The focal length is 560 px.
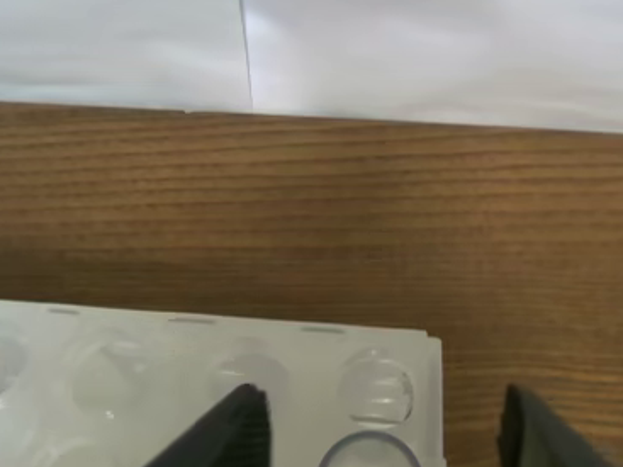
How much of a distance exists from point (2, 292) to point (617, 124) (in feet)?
0.995

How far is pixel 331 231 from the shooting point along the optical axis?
0.841 ft

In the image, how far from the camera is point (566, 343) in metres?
0.224

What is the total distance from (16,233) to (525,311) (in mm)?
224

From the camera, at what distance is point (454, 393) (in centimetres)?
21.5

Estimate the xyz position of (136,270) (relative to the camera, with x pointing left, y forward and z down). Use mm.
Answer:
(73, 247, 16)

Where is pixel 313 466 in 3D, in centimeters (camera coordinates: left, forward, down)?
(-0.1, 12.2, 5.1)

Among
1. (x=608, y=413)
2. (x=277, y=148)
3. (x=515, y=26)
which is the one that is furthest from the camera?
(x=277, y=148)

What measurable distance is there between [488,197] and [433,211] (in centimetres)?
2.9

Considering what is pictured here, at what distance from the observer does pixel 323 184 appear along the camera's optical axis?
27.0cm

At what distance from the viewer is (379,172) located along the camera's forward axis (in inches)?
10.78

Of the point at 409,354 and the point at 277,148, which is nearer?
the point at 409,354

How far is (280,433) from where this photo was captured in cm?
12.5

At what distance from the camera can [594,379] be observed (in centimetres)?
21.5

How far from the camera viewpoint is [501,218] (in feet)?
0.849

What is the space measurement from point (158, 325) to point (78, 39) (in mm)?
178

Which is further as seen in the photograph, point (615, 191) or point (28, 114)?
point (28, 114)

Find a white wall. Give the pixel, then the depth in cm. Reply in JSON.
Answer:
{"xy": [523, 24], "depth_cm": 23.6}
